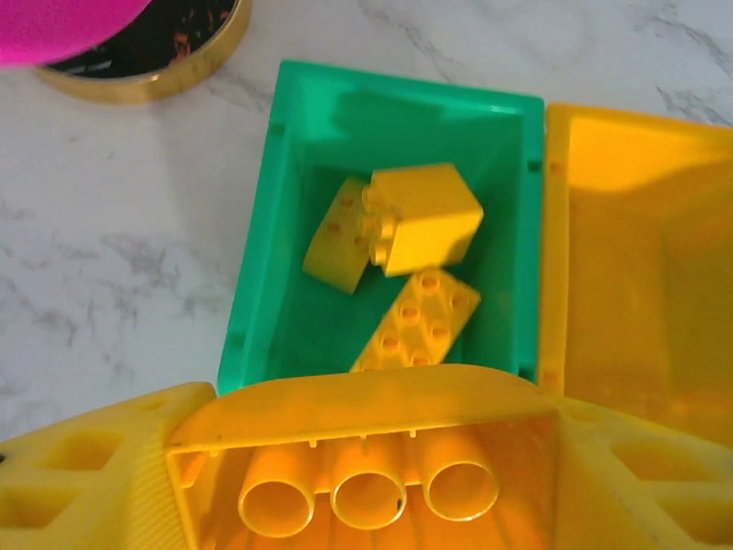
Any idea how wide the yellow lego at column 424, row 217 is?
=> Roughly 0.051 m
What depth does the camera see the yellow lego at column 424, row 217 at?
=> Roughly 0.177 m
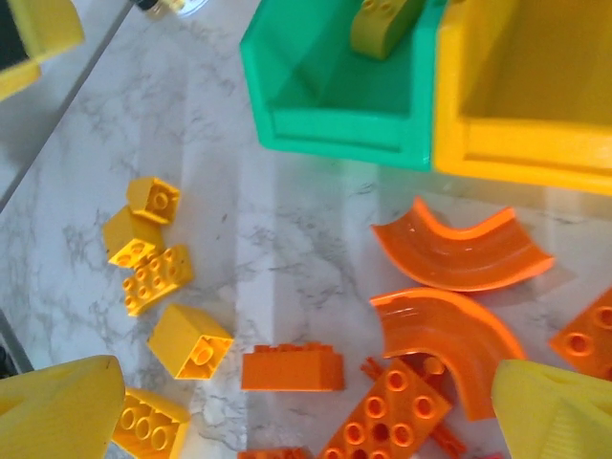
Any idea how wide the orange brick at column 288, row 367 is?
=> Roughly 0.024 m
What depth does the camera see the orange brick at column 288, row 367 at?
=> Roughly 0.193 m
